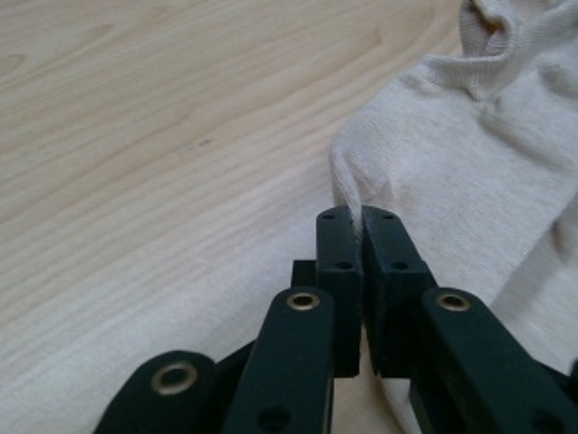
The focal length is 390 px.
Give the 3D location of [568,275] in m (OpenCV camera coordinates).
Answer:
(0.114, 0.024, 0.152)

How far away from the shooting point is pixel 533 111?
13.8cm

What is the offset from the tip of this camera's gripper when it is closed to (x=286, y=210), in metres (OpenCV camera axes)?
(-0.019, -0.010, 0.061)

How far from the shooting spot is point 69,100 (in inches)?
8.26

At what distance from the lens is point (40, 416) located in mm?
132

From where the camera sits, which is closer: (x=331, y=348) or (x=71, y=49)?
(x=331, y=348)

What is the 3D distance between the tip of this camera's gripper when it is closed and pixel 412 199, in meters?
0.03

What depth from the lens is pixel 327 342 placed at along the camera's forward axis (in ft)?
0.20

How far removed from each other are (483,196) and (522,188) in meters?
0.01

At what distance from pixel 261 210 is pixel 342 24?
14.9 cm

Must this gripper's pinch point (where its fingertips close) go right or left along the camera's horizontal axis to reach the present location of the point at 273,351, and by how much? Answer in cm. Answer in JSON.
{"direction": "left", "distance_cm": 2.0}

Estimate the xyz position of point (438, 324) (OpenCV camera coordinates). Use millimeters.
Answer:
(25, 18, 63)

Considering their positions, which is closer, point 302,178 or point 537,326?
point 537,326

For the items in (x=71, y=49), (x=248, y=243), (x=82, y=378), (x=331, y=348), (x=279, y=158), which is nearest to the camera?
(x=331, y=348)

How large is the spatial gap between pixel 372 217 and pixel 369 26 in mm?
196

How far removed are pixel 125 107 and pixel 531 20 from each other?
190 mm

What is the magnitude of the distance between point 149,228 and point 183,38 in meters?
0.13

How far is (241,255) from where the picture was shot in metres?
0.16

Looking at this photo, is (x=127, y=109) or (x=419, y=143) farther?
(x=127, y=109)

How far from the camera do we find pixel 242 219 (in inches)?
6.75

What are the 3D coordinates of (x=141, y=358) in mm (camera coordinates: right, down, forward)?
(-51, 50, 141)

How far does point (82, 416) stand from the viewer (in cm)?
13.2

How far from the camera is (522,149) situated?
13.3 centimetres

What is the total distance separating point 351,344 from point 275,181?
0.372 feet

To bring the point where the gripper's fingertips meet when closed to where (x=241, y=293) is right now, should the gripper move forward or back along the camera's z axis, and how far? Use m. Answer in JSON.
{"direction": "forward", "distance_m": 0.041}

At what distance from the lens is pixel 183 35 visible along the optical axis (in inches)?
9.48

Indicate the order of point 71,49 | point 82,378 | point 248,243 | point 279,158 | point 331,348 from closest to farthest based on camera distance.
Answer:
1. point 331,348
2. point 82,378
3. point 248,243
4. point 279,158
5. point 71,49
